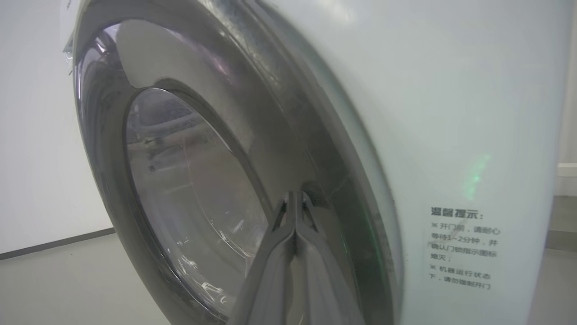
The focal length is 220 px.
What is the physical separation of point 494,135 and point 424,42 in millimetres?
53

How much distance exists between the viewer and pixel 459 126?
10.0cm

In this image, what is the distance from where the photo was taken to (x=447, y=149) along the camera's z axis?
4.10 inches

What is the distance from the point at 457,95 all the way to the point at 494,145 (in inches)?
1.14

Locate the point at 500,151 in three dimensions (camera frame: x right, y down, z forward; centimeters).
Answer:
(9.8, -1.3, 9.7)

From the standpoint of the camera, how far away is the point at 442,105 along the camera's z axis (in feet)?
0.330

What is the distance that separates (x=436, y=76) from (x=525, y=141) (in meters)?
0.048

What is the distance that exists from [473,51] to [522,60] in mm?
18

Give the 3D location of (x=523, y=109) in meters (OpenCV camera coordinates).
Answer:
(0.099, -0.029, 0.088)

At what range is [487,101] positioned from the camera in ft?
0.306

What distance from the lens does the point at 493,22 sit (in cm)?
8.3

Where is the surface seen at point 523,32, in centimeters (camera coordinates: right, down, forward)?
(9.2, -5.7, 7.9)

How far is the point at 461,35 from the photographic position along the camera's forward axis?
91 millimetres

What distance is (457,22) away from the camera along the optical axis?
0.090m

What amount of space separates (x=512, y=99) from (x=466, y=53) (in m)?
0.027

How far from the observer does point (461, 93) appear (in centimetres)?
9.7

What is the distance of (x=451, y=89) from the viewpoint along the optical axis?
98 mm

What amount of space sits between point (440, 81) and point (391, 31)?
33mm
